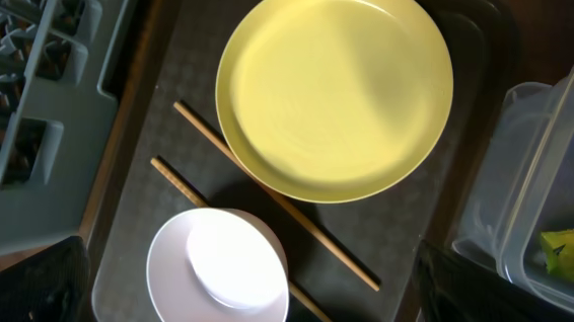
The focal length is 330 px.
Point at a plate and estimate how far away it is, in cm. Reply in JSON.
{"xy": [334, 81], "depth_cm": 28.1}
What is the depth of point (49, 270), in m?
0.071
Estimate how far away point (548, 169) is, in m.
0.159
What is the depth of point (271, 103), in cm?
29.4
